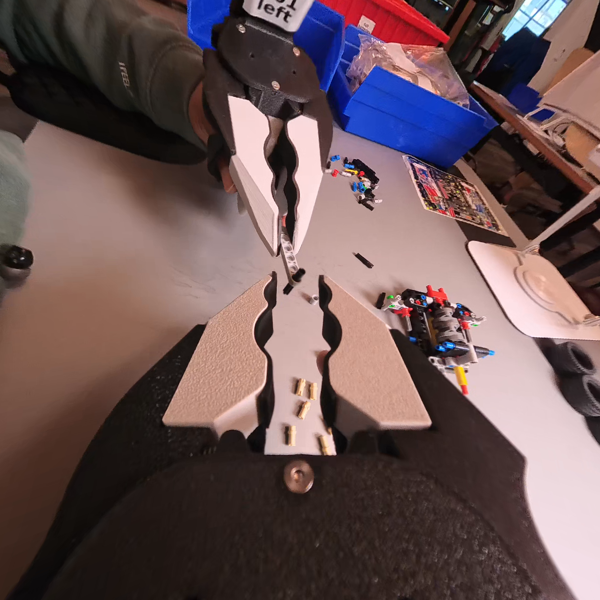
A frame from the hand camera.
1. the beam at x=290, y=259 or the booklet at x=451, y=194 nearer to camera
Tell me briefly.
The beam, by the look of it.
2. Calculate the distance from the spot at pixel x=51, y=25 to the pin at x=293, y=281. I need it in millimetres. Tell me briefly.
314mm or so.
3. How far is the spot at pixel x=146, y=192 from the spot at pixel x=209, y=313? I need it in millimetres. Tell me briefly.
roughly 141mm
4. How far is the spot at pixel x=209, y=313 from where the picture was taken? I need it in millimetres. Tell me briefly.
199mm.
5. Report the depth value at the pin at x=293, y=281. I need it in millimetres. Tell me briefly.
Estimated at 151mm.
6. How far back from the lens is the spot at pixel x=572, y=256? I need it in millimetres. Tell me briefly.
About 2039mm.
